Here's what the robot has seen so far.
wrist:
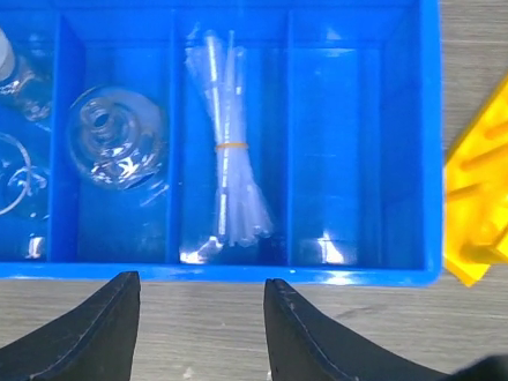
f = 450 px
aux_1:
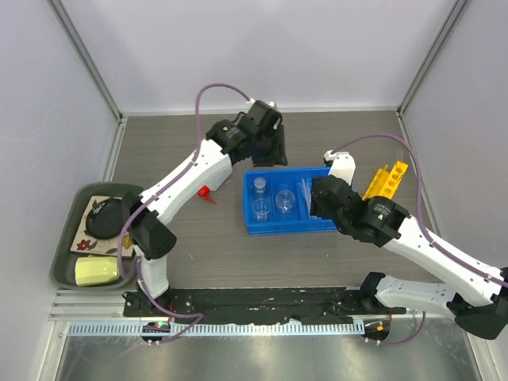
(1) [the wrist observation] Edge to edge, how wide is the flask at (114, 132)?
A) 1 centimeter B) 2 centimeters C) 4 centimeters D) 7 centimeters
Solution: D)
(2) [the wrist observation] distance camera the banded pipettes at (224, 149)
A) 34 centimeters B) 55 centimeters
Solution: A)
